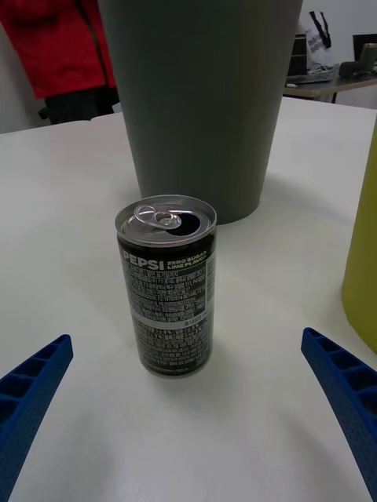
Lengthwise, the can near [168, 256] comes in at around 11.1 cm.
The real-world width of the can near [168, 256] is close to 4.7 cm.
